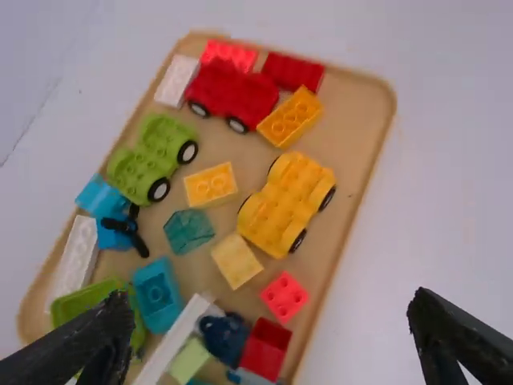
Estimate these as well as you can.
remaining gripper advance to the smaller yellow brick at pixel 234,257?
Along the tool axis, the smaller yellow brick at pixel 234,257 sits beyond the tool tip by 0.161 m.
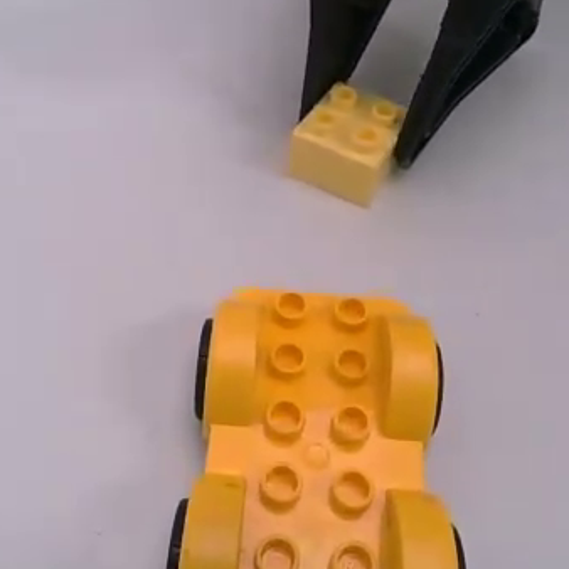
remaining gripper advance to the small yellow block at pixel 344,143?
Along the tool axis, the small yellow block at pixel 344,143 sits beyond the tool tip by 0.149 m.
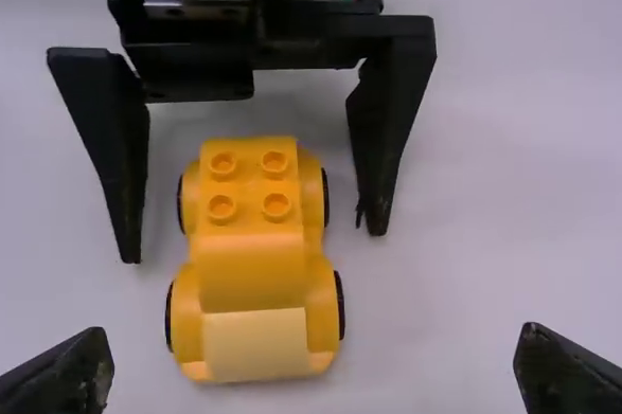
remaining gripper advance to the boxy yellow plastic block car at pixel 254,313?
Along the tool axis, the boxy yellow plastic block car at pixel 254,313 sits beyond the tool tip by 0.031 m.
